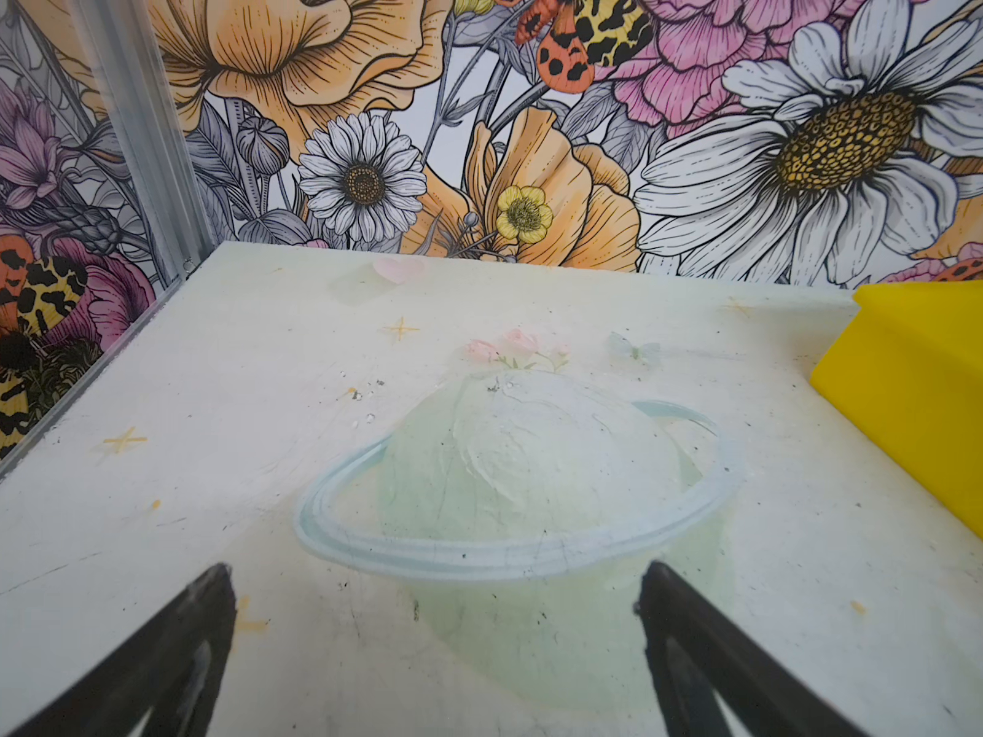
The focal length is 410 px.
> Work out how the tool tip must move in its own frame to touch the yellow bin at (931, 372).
right by 29.7 cm, down by 3.2 cm, forward by 15.3 cm
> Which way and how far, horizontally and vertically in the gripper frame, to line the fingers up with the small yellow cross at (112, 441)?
left by 19.7 cm, down by 6.8 cm
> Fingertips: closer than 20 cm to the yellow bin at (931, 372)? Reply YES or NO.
NO
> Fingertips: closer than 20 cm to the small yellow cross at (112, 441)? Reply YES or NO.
NO
